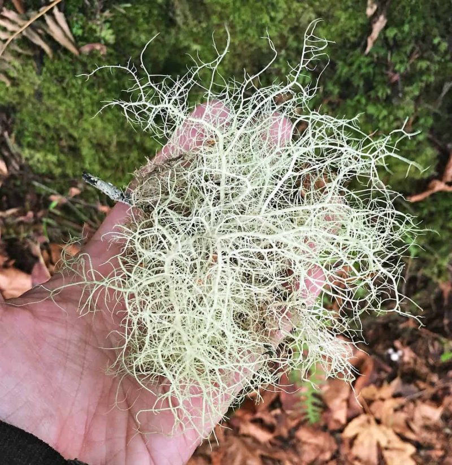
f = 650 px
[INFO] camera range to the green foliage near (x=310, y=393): 58.2 cm.
